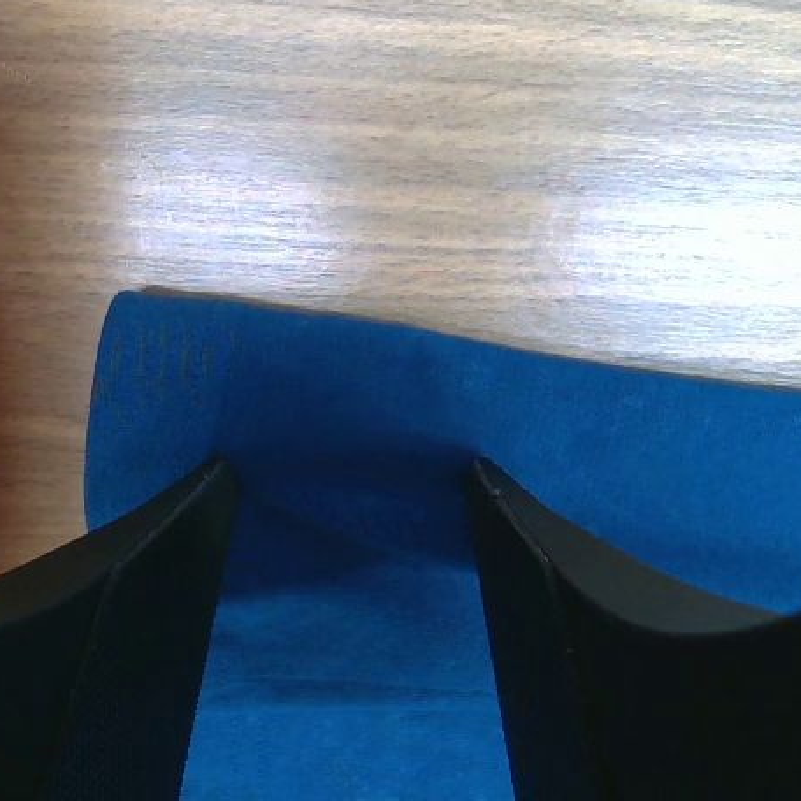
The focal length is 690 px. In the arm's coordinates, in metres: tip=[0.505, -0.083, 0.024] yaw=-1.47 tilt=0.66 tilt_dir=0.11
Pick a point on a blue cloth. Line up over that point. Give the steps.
Blue cloth: at (348, 687)
Going straight down, the gripper lands at: (345, 474)
Error right in the picture ≈ 0.000 m
Error up in the picture ≈ -0.057 m
Picture right, in the arm's axes = (cos(yaw), sin(yaw)) = (cos(-1.47), sin(-1.47)) = (0.101, -0.995)
Picture up, in the arm's axes = (-sin(yaw), cos(yaw)) = (0.995, 0.101)
Move = error right × picture right + error up × picture up = 0.000 × (0.101, -0.995) + (-0.057) × (0.995, 0.101) = (-0.057, -0.006) m
Target = tip + move = (0.505, -0.083) + (-0.057, -0.006) = (0.448, -0.089) m
Length of the move = √((-0.057)² + (-0.006)²) = 0.057 m
Already lined up (within 0.02 m)? 0.057 ≥ 0.02, so no
